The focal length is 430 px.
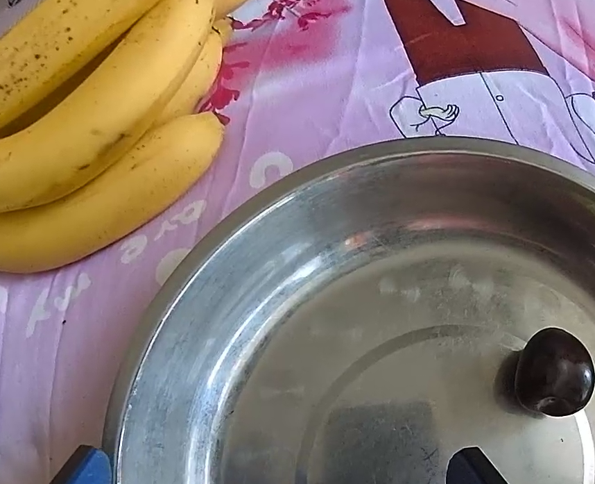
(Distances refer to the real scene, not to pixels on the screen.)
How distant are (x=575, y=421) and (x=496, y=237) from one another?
7.7cm

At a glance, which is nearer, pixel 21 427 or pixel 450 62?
pixel 21 427

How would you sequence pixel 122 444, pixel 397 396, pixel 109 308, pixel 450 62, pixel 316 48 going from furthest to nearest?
pixel 316 48 > pixel 450 62 > pixel 109 308 > pixel 397 396 > pixel 122 444

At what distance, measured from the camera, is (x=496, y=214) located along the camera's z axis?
15.1cm

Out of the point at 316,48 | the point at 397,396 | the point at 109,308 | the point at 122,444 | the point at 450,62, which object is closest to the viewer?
the point at 122,444

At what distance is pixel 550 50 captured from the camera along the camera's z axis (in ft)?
0.67

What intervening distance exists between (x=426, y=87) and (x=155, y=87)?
12.9cm

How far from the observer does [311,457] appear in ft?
0.45

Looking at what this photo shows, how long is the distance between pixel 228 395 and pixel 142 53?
14.5 centimetres

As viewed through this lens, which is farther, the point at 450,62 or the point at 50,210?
the point at 450,62

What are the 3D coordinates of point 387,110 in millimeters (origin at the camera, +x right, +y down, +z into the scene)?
(44, -66, 199)

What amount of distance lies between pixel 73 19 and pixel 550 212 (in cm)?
19.9

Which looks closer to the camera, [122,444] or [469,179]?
[122,444]

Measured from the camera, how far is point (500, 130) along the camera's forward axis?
18.3cm

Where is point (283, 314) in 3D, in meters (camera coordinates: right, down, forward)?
(-0.005, 0.027, 0.157)

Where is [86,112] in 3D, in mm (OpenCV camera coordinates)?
(-85, -57, 156)

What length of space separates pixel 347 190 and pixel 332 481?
10.3 centimetres

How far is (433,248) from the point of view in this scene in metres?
0.16

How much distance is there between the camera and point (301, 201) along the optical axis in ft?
0.48

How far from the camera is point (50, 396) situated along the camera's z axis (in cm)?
16.2

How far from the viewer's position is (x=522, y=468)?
121 millimetres

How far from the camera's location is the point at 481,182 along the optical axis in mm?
146

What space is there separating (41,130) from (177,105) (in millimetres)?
67
